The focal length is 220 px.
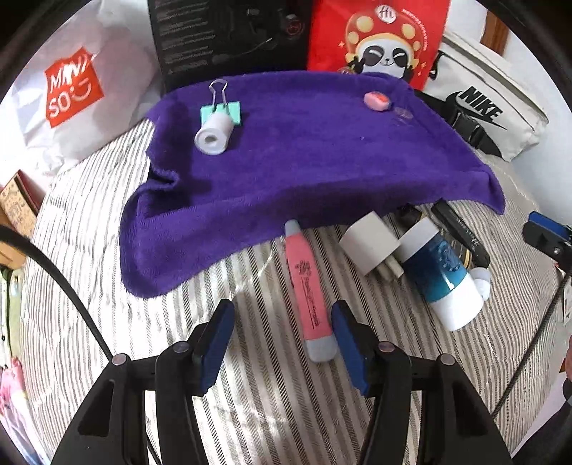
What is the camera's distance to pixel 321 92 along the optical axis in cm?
23.3

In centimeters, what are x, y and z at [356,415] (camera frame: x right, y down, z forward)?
(4.4, 10.0, 9.7)

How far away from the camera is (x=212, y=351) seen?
0.253 feet

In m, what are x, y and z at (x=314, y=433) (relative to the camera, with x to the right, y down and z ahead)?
(0.019, 0.108, 0.093)

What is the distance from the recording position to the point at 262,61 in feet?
0.72

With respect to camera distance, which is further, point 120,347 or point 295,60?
point 295,60

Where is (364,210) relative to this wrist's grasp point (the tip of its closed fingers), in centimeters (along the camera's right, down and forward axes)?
(5.7, -6.1, 1.1)

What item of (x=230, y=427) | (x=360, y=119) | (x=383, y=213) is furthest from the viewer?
(x=360, y=119)

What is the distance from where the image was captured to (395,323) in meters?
0.12

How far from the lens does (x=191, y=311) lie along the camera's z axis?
0.408 ft

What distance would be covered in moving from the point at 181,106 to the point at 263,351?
25.3 centimetres

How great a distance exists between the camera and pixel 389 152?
191 mm

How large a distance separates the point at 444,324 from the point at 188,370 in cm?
15.1

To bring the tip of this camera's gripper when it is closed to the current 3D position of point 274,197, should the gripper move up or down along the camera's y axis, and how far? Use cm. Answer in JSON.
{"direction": "up", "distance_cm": 6.2}

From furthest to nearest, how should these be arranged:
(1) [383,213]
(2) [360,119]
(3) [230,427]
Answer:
1. (2) [360,119]
2. (1) [383,213]
3. (3) [230,427]

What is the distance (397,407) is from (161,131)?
0.760ft

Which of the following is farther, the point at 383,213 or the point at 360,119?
the point at 360,119

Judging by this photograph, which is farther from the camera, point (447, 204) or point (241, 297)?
point (447, 204)

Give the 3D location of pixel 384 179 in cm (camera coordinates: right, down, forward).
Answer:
(6.6, -4.4, 12.7)

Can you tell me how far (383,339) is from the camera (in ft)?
0.39

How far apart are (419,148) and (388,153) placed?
59 mm

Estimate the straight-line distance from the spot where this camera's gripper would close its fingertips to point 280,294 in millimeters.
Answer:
7

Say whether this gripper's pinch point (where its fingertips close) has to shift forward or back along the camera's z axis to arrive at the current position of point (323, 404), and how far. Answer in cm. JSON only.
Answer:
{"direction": "back", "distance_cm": 2.9}

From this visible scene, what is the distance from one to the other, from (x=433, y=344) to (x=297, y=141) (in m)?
0.20

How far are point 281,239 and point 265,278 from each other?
1.15 inches

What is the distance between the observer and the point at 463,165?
0.594 ft

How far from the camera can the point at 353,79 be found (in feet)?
0.74
